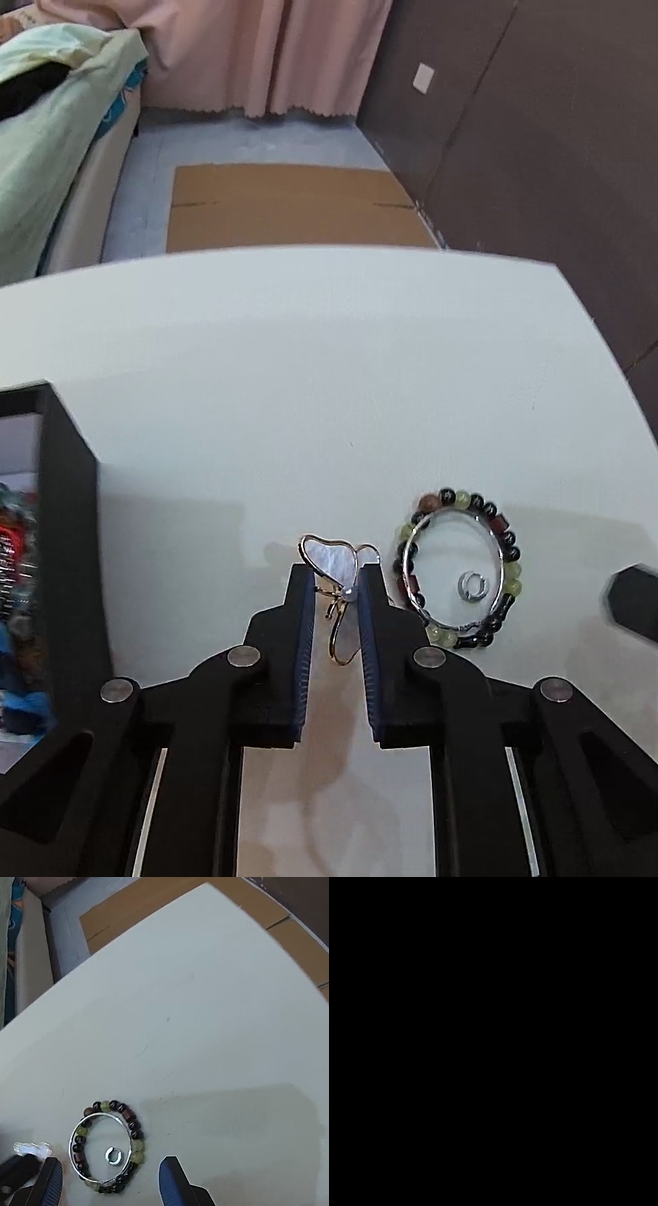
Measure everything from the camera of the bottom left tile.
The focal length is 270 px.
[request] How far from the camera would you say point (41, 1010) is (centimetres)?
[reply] 28.0 cm
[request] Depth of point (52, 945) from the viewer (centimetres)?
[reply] 119.5 cm
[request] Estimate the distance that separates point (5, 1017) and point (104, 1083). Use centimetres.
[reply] 52.1 cm
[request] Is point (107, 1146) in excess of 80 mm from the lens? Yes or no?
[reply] yes
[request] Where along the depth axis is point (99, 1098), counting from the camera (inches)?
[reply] 7.9 in
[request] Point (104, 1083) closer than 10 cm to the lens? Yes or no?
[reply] no
